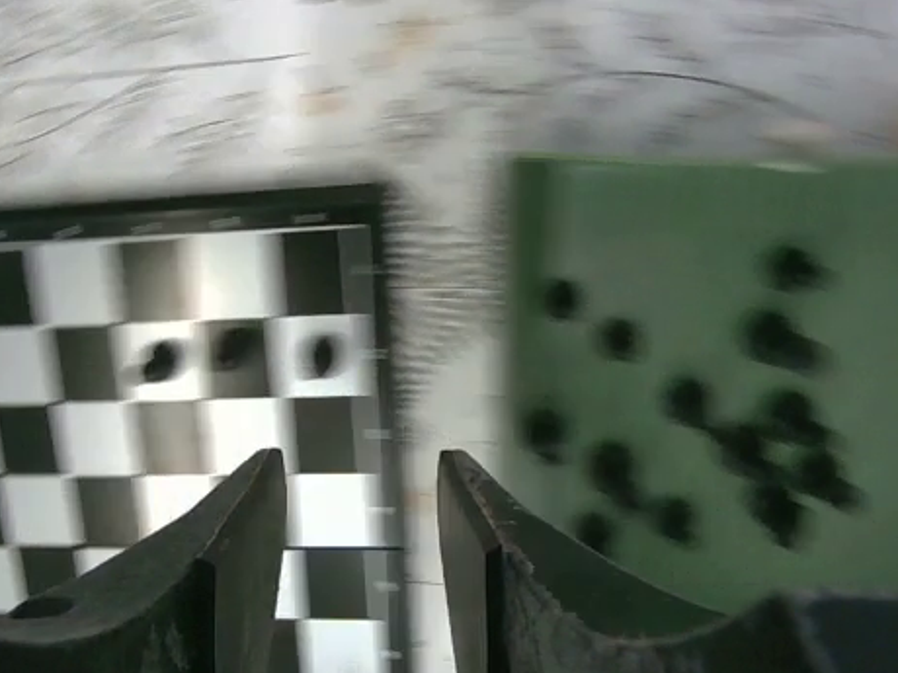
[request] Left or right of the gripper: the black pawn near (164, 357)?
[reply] left
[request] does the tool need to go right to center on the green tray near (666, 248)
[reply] Yes.
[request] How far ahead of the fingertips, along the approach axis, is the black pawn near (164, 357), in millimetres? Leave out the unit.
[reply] 116
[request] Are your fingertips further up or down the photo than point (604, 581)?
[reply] Up.
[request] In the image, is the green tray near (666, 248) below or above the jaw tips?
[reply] Above.
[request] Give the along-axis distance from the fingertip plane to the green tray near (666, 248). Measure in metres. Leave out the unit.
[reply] 0.133
